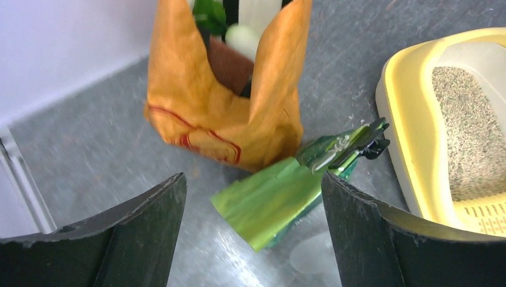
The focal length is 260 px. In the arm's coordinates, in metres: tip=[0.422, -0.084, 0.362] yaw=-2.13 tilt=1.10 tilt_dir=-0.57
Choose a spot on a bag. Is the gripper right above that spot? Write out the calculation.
Bag: pixel (243, 131)
Where the gripper would land: (251, 191)
Offset right in the picture ≈ -0.011 m
Offset up in the picture ≈ 0.065 m
Picture right, in the arm's axes = (cos(yaw), sin(yaw)) = (cos(-2.13), sin(-2.13)) = (-0.531, -0.848)
Picture up, in the arm's axes = (-sin(yaw), cos(yaw)) = (0.848, -0.531)
Move = offset right · picture right + offset up · picture up = -0.011 · (-0.531, -0.848) + 0.065 · (0.848, -0.531) = (0.061, -0.025) m
Target = tip + move = (0.422, -0.084) + (0.061, -0.025) = (0.483, -0.109) m
Length of the move = √(0.061² + (-0.025)²) = 0.066 m
Lined up (within 0.02 m)? 0.066 ≥ 0.02, so no
